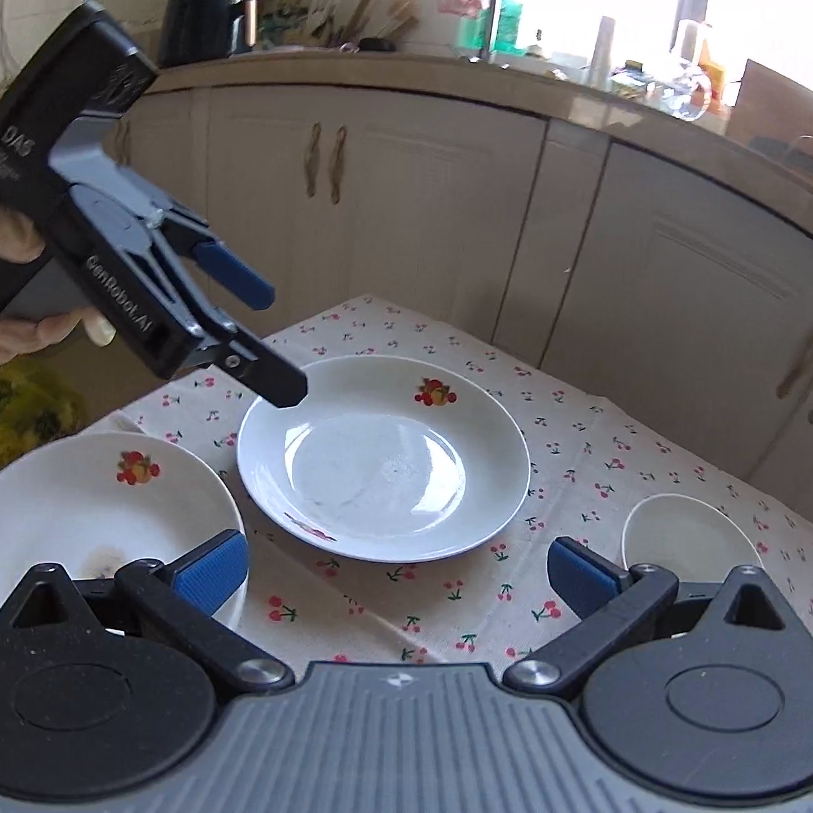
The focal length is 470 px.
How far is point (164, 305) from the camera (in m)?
0.130
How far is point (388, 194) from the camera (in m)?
0.691
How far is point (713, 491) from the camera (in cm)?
33.4
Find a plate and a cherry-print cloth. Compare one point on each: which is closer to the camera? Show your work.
Plate: at (396, 461), depth ≈ 31.9 cm
Cherry-print cloth: at (489, 605), depth ≈ 24.2 cm
Depths: 24.2 < 31.9
Closer: cherry-print cloth
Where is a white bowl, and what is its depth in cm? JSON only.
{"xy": [677, 531], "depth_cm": 24.9}
